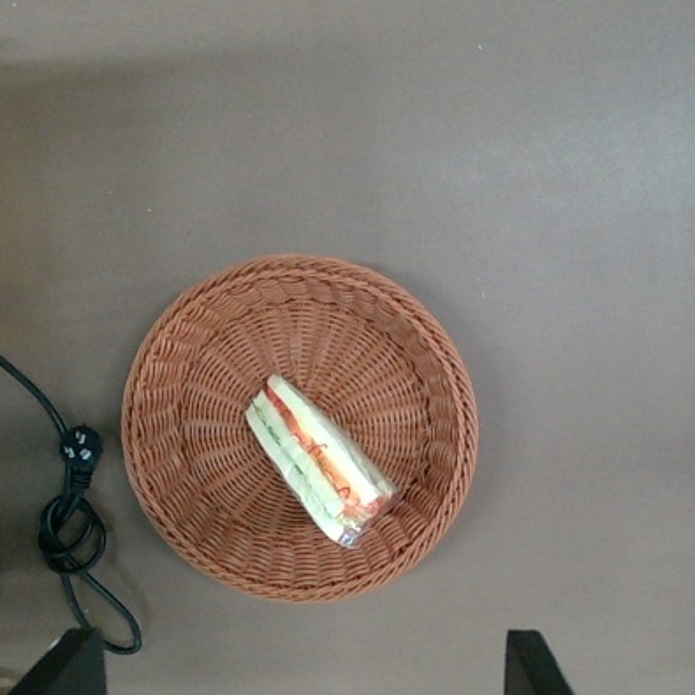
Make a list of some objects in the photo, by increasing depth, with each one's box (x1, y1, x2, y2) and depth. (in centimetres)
wrapped sandwich: [246, 375, 396, 547], 51.5 cm
brown wicker basket: [121, 255, 479, 602], 58.1 cm

